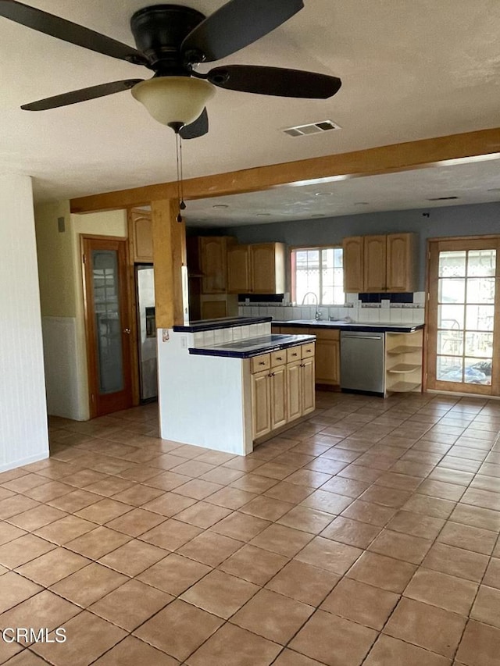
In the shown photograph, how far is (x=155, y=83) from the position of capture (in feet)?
5.52

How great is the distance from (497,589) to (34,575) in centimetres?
230

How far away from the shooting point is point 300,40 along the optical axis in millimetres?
1898

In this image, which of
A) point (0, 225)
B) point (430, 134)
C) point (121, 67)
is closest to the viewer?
point (121, 67)

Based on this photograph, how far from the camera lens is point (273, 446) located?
4.53 metres

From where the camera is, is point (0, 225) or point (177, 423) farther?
point (177, 423)

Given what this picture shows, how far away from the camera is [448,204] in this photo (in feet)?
20.4

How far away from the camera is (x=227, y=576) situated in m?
2.55

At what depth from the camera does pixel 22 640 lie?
83.7 inches

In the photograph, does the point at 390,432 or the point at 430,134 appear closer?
the point at 430,134

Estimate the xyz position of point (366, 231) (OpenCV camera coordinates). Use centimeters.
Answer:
(162, -140, 697)

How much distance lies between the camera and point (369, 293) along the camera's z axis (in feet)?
22.8

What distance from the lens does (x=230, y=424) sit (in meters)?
4.39

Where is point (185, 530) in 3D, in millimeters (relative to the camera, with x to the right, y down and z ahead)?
(-386, 1185, 3021)

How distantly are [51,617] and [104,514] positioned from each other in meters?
1.00

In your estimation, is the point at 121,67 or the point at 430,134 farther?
the point at 430,134

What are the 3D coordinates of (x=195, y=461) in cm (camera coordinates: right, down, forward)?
(-45, 107, 422)

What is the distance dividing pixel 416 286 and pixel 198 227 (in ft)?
12.2

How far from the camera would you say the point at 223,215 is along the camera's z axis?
22.7ft

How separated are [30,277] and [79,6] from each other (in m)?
2.94

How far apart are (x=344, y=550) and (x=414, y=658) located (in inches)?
32.1

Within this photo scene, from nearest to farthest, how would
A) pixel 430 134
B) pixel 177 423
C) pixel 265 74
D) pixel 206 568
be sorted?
1. pixel 265 74
2. pixel 206 568
3. pixel 430 134
4. pixel 177 423

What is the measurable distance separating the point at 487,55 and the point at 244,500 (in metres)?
2.83
